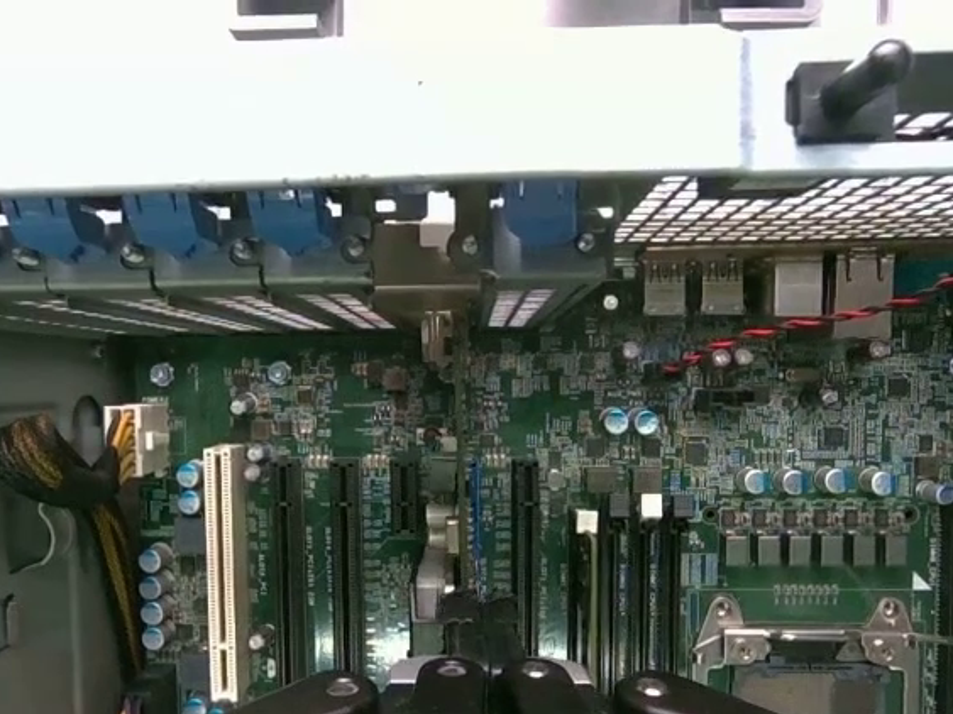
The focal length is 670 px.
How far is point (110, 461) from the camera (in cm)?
19.2
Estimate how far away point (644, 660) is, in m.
0.225
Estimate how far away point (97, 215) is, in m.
0.115
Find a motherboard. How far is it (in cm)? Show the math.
Pixel: (721, 523)
Opposite edges: (140, 499), (944, 536)
Span in the image = √((944 − 140)² + (536 − 499)²) = 805 px
Real span ≈ 27.4 cm
Distance = focal length × real span ÷ span in the image = 670 × 27.4 ÷ 805 = 22.8 cm
